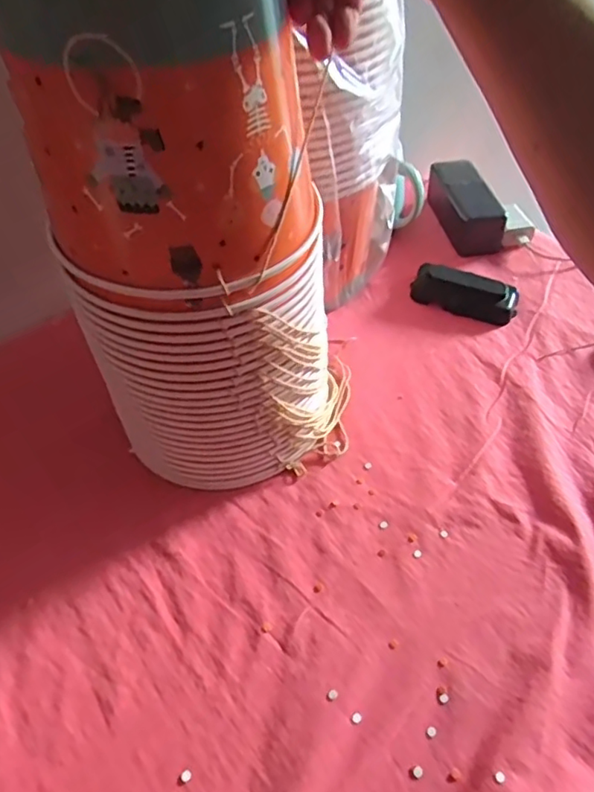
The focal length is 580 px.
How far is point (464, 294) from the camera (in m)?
0.580
